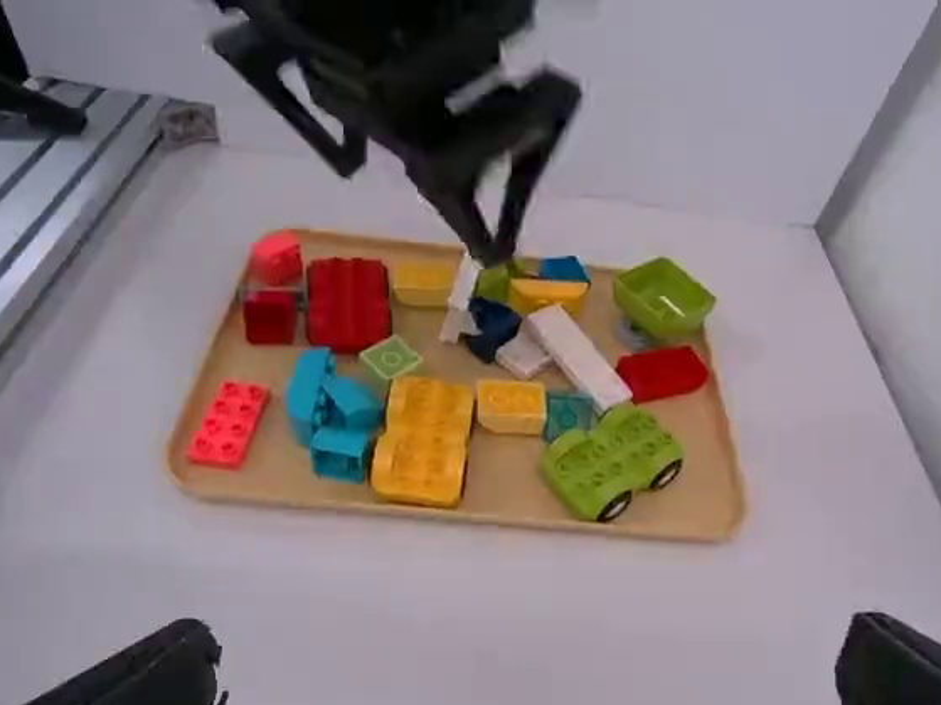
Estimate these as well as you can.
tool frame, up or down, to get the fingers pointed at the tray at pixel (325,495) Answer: Down
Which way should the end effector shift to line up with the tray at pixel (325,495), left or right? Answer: Left
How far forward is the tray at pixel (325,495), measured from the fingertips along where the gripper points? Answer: 28.0 cm
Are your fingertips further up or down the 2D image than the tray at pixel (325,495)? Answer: Down
